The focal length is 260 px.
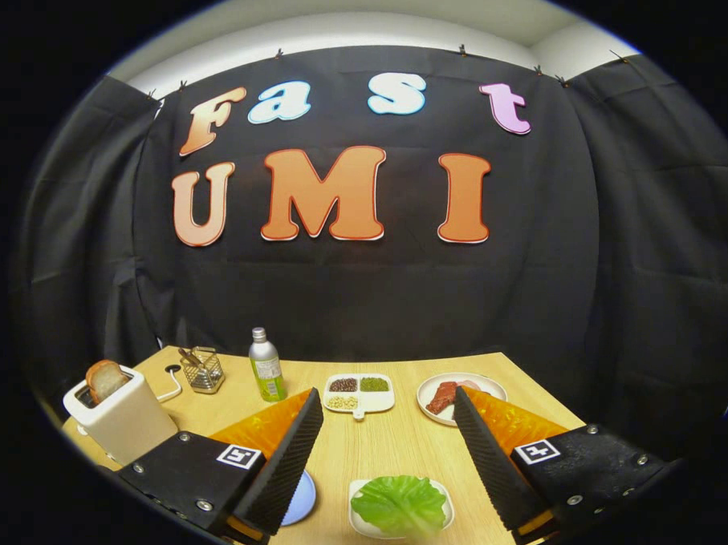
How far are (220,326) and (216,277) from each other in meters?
0.207

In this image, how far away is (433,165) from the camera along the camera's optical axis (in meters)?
0.690

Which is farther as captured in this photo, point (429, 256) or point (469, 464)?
point (429, 256)

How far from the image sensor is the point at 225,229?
2.524 feet

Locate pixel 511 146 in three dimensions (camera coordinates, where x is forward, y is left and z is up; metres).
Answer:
(0.668, -0.468, 0.487)

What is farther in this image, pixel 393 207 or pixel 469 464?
pixel 393 207

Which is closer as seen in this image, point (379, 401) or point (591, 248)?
point (379, 401)

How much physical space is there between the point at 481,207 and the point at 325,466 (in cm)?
82.1

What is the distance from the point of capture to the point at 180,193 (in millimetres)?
763

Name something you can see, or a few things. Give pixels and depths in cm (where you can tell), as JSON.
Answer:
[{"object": "pale blue plate", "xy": [301, 498]}, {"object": "white toaster", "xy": [125, 422]}, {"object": "green leafy lettuce", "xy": [400, 505]}, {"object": "green-labelled bottle", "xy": [266, 365], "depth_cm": 48.8}, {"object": "wire basket", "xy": [202, 370]}, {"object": "small white tray", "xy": [357, 518]}]

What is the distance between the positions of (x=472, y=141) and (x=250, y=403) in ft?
3.343

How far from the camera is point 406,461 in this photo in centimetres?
32.3

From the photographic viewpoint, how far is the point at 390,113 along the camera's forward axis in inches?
26.39

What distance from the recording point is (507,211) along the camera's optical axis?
0.700 meters

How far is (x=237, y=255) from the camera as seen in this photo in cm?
78.3

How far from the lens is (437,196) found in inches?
27.75

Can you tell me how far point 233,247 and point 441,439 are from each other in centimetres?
82.2

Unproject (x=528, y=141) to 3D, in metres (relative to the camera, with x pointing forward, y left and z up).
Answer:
(0.661, -0.545, 0.531)
